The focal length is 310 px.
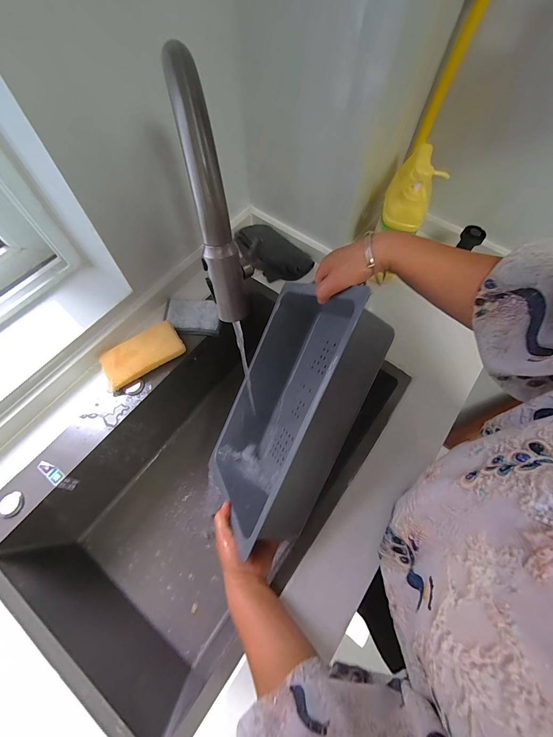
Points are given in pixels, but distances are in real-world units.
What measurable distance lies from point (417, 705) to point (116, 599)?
0.57 metres

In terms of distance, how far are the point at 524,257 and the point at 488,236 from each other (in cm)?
44.5

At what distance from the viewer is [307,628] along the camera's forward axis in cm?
43.3

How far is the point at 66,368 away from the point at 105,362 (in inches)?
2.68

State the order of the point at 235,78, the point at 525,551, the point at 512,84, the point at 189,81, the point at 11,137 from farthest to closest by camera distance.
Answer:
the point at 235,78
the point at 512,84
the point at 11,137
the point at 189,81
the point at 525,551

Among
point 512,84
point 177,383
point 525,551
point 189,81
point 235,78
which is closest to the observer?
point 525,551

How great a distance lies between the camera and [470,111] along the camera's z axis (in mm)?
554

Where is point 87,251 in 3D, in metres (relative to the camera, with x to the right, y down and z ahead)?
(-0.356, -0.221, 0.581)

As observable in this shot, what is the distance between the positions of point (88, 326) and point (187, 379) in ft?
1.11

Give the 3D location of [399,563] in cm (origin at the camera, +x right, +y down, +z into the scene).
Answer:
(13.4, 21.2, 33.6)

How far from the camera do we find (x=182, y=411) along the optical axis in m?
0.87

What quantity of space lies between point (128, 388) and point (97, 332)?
0.13 meters

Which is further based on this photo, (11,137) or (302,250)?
(302,250)

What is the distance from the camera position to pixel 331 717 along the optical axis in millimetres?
275

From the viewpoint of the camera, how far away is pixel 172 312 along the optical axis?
2.107 ft

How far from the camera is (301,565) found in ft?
1.64

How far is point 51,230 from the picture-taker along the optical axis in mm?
540

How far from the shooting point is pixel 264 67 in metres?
0.64

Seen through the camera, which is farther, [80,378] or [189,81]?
[80,378]

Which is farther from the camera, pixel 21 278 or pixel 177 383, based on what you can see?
pixel 177 383

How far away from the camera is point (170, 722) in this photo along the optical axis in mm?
455

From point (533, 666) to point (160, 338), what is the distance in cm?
59.2

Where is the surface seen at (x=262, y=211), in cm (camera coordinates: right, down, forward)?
(-3.3, -36.9, 72.6)
